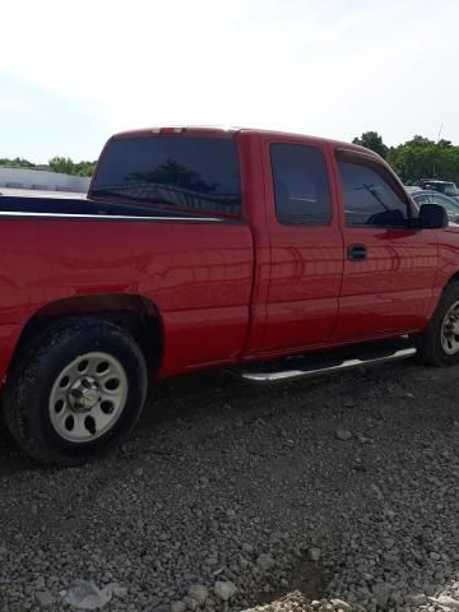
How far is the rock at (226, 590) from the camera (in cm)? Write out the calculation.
Opposite edges: (212, 589), (237, 589)
Actual span ≈ 10.1 cm
Span in pixels = 237 - 212 = 25 px
Focal length ≈ 630 px
Distance from the camera = focal length · actual span / span in pixels = 630 · 10.1 / 25 = 254.5 cm
